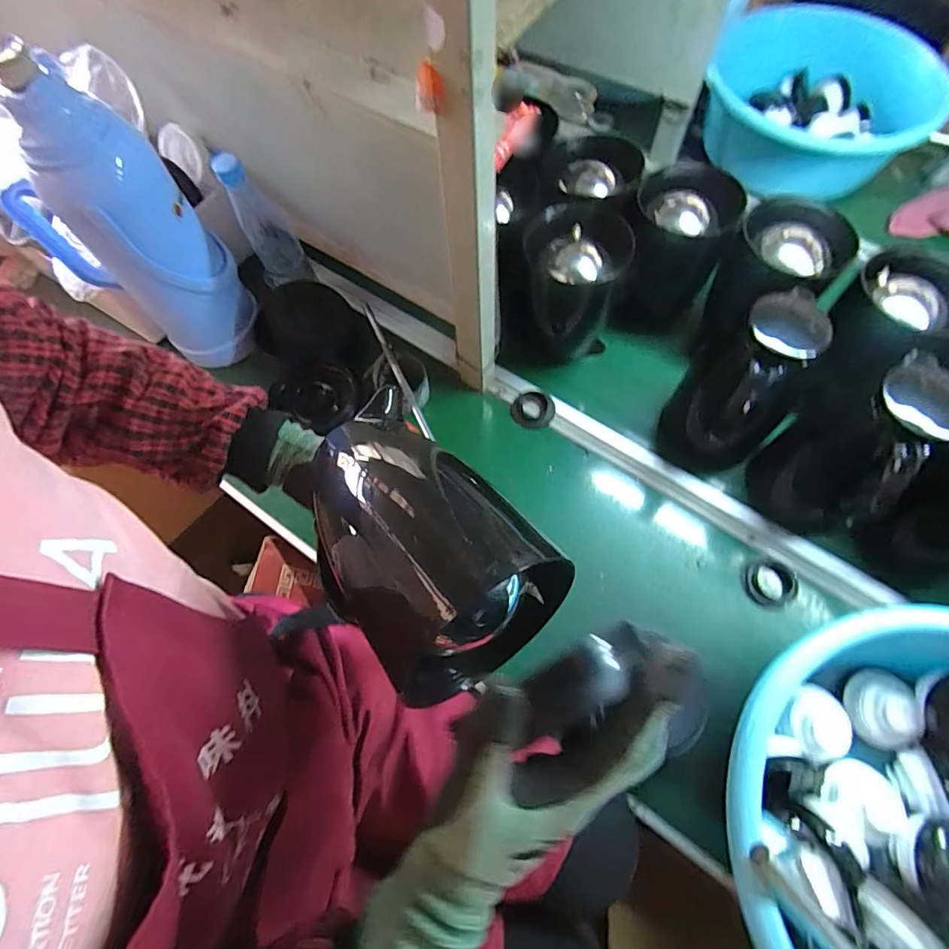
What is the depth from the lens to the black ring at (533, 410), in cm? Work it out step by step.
Edge pixels: (509, 410), (555, 410)
True span across the view ≈ 6.6 cm
Span in pixels = 555 - 509 = 46 px
Focal length ≈ 490 px
Depth = focal length × true span / span in pixels = 490 × 6.6 / 46 = 70.3 cm
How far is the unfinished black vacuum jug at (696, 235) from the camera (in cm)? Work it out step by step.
Edge pixels: (732, 176), (648, 322)
True span across the view ≈ 23.7 cm
Span in pixels = √((732 - 648)² + (322 - 176)²) = 168 px
Depth = focal length × true span / span in pixels = 490 × 23.7 / 168 = 69.1 cm
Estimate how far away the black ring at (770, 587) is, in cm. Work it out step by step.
Edge pixels: (742, 584), (798, 584)
True span across the view ≈ 6.7 cm
Span in pixels = 798 - 742 = 56 px
Depth = focal length × true span / span in pixels = 490 × 6.7 / 56 = 58.6 cm
